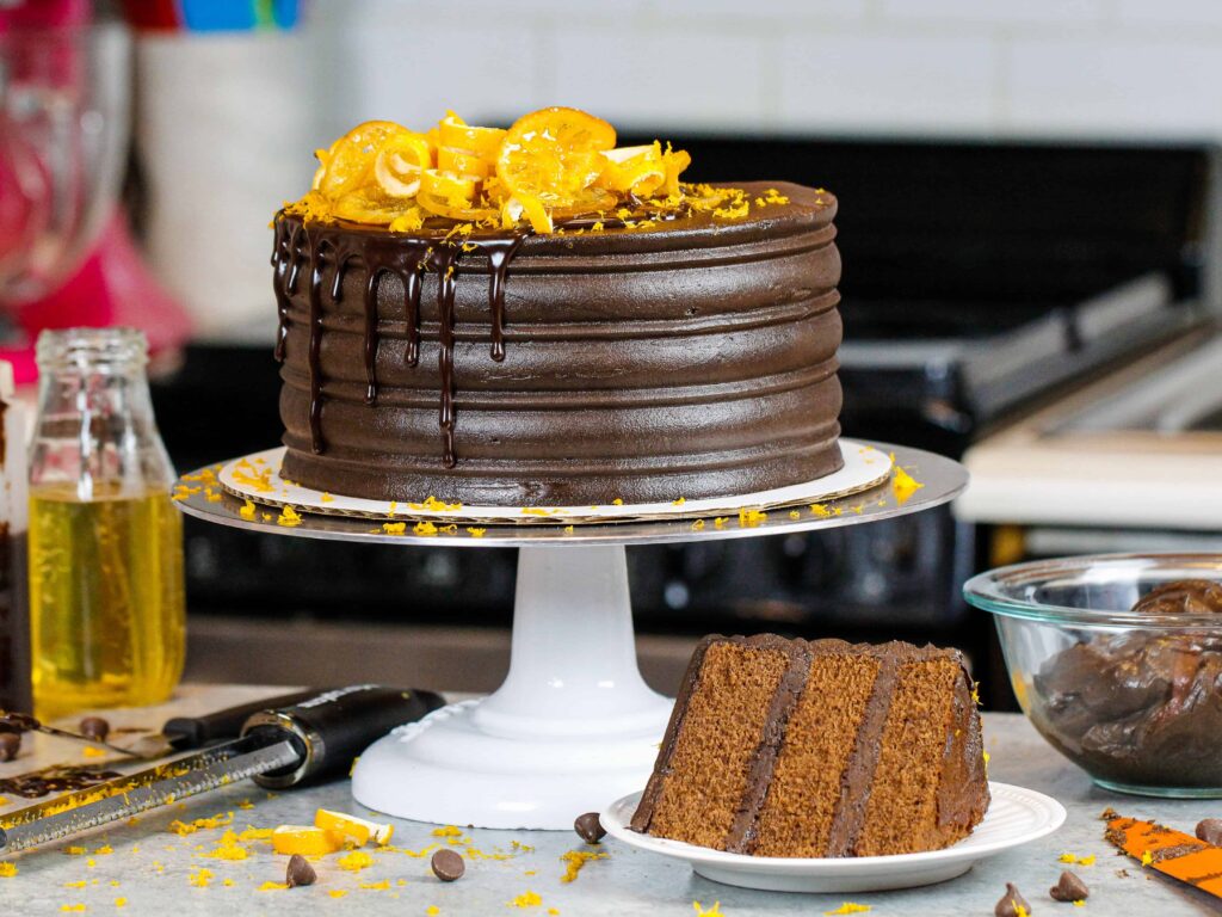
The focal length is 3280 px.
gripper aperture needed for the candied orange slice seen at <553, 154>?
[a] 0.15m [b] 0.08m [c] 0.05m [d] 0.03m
c
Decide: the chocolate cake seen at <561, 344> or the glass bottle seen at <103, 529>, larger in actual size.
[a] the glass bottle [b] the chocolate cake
b
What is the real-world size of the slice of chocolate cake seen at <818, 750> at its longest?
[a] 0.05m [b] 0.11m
b
